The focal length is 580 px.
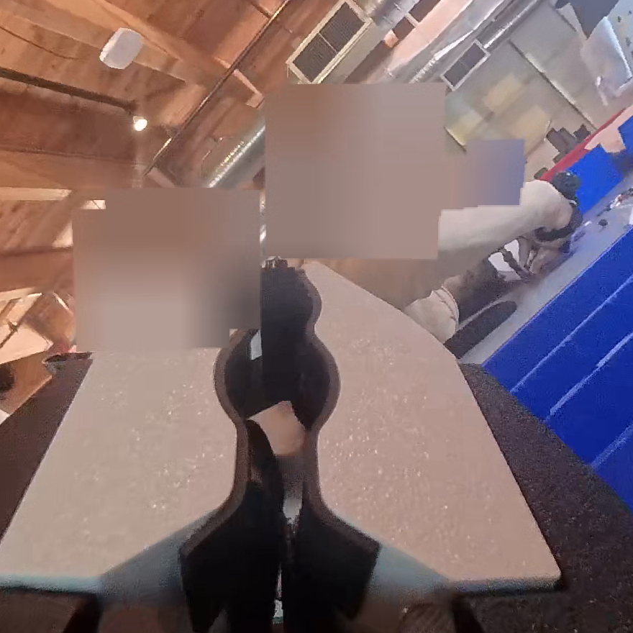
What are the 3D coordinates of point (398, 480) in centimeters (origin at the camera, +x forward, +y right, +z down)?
(7.7, 1.0, 2.1)

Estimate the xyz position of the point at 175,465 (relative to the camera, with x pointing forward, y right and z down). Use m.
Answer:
(0.077, -0.019, 0.020)

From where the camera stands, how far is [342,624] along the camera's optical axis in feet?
0.366

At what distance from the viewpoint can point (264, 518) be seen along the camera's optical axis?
0.309 feet

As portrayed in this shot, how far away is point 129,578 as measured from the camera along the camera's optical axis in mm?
64

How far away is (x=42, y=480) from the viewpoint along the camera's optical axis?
7.3 cm

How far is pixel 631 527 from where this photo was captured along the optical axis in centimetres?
7.3

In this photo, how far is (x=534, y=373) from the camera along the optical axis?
388 mm

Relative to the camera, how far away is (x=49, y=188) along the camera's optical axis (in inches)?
157.27

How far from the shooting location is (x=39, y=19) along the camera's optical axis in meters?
2.778

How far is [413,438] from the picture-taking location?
8.3 cm
